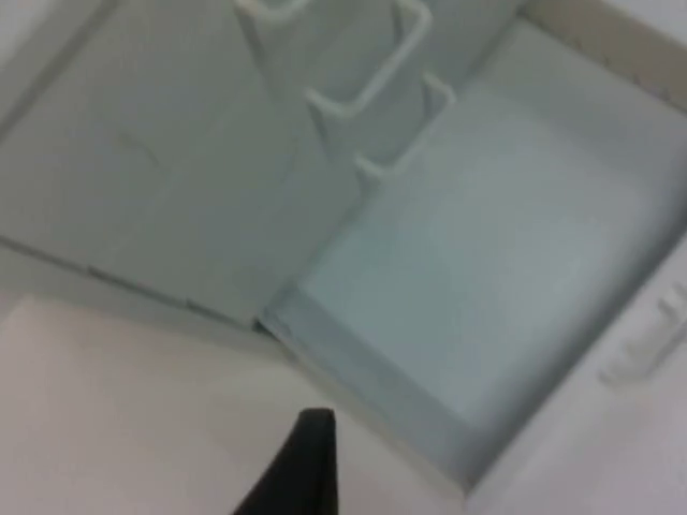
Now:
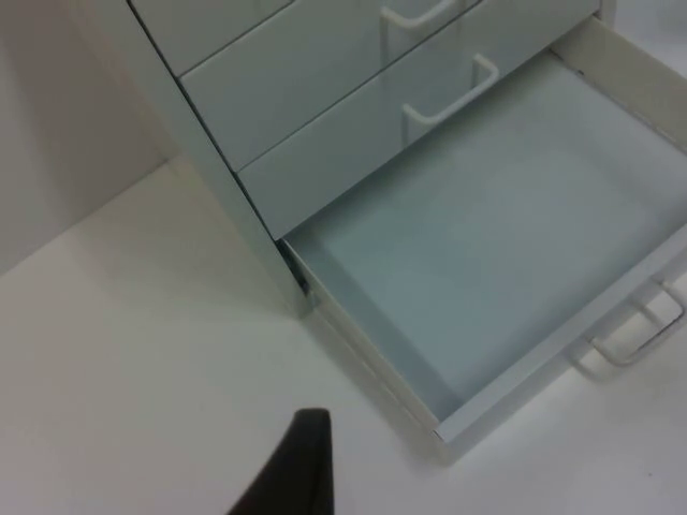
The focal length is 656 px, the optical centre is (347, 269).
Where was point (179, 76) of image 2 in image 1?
[87, 265]
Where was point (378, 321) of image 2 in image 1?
[375, 358]
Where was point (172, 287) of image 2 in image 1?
[150, 351]
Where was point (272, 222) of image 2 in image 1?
[238, 318]
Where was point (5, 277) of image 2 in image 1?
out of view
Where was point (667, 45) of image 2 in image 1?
out of view
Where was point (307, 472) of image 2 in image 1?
on the gripper
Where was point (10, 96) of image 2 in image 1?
out of view
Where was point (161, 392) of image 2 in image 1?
[172, 472]
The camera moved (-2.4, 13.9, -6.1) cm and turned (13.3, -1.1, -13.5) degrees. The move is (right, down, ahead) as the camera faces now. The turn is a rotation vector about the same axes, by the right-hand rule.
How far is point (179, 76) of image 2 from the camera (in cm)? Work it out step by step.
In image 1: (87, 265)
Lens distortion: small
With the camera's turn undone = (87, 265) rotated by (-13.3, 1.1, 13.5) degrees = (88, 357)
Shift in y = 357 - 76 = 281 px
Pixels from centre = 357 - 269 = 88 px
Depth = (focal length * move down - pixels from centre * move ahead) / shift = (656 * 13.9 - 88 * (-6.1)) / 281 = (9118.4 - (-536.8)) / 281 = 9655.2 / 281 = 34.4 cm
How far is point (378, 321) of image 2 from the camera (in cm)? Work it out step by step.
In image 1: (375, 358)
Lens distortion: small
With the camera's turn undone = (375, 358) rotated by (-13.3, 1.1, 13.5) degrees = (348, 526)
Shift in y = 526 - 321 = 205 px
Pixels from centre = 526 - 269 = 257 px
Depth = (focal length * move down - pixels from centre * move ahead) / shift = (656 * 13.9 - 257 * (-6.1)) / 205 = (9118.4 - (-1567.7)) / 205 = 10686.1 / 205 = 52.1 cm
